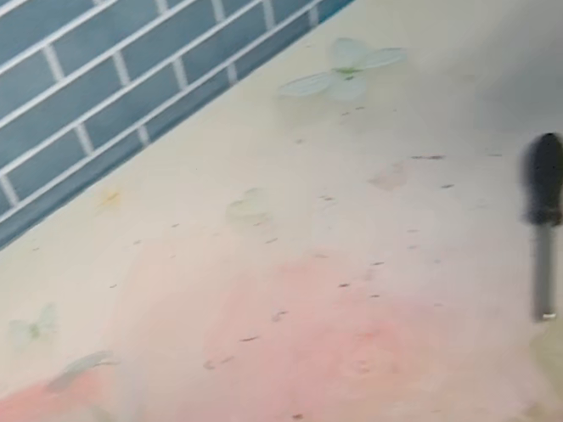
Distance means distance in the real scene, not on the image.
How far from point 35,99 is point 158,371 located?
271 millimetres

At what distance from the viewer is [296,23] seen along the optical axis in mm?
692

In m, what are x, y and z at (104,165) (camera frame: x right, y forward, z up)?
(-0.183, 0.566, 0.043)

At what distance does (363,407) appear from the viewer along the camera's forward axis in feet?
1.10

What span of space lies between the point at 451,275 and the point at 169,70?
13.03 inches

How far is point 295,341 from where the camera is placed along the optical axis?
1.225 feet

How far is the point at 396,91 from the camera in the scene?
1.820 ft

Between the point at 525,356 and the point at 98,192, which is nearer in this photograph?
the point at 525,356

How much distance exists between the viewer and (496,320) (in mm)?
371

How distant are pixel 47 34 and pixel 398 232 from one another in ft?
1.07

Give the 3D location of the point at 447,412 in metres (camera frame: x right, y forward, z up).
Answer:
(0.078, 0.333, -0.097)

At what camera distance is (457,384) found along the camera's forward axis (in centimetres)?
34.4

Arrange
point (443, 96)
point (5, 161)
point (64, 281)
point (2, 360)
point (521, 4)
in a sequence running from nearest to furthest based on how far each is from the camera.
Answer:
1. point (2, 360)
2. point (64, 281)
3. point (5, 161)
4. point (443, 96)
5. point (521, 4)

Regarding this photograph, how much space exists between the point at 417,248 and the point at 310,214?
0.255 ft

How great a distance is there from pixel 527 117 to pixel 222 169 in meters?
0.23

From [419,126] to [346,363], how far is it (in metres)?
0.22

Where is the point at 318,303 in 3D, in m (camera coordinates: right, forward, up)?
(0.018, 0.393, -0.057)

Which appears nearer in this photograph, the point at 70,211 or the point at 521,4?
the point at 70,211

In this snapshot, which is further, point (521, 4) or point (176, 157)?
point (521, 4)

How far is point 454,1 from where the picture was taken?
65.8 centimetres

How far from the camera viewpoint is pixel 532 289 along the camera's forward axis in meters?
0.39

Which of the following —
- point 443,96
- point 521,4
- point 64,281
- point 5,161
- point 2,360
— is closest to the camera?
point 2,360

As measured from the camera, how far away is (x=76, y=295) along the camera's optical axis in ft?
1.39
